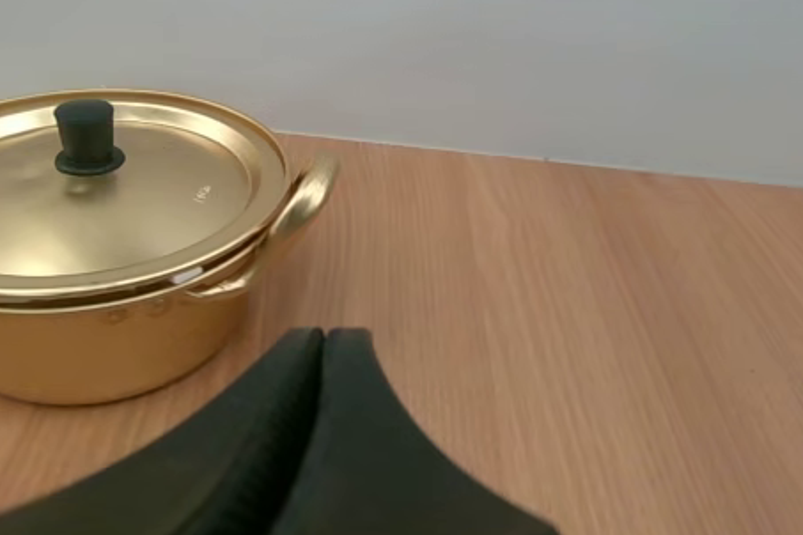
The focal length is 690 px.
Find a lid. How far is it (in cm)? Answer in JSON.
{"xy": [89, 192], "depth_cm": 27.1}
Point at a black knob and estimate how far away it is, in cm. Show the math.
Position in the image: (84, 121)
Edge pixels: (90, 100), (90, 174)
Size in pixels = 174 - 100 = 74 px
Physical size ≈ 3.1 cm
Distance = focal length · physical size / size in pixels = 690 · 3.1 / 74 = 28.9 cm
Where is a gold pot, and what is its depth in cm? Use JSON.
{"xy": [73, 280], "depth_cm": 22.4}
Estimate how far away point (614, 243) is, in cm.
42.3
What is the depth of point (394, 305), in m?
0.35
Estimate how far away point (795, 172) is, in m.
0.51
